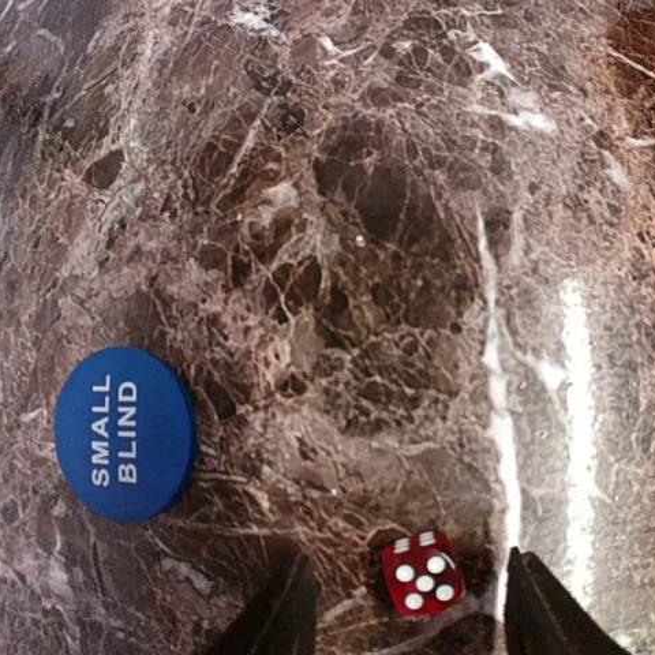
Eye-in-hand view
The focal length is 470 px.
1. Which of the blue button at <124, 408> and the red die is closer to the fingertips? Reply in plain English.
The jaws are nearer to one of the red die and the blue button at <124, 408>, namely the red die.
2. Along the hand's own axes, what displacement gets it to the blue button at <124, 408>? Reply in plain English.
In the end effector's own frame, reaching the blue button at <124, 408> takes a move of 0.077 m left, 0.022 m up and 0.030 m forward.
